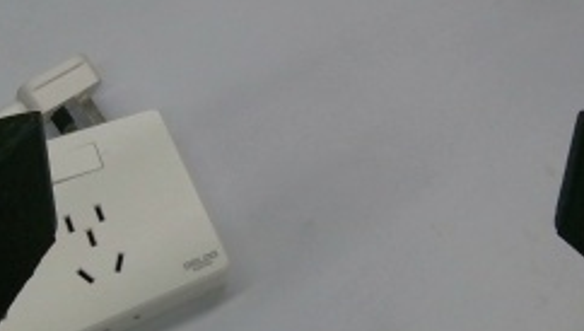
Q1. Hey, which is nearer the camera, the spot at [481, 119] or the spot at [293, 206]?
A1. Looks like the spot at [293, 206].

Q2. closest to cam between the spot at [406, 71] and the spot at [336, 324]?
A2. The spot at [336, 324] is closest.

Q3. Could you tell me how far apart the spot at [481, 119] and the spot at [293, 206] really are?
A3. It comes to 13.3cm.

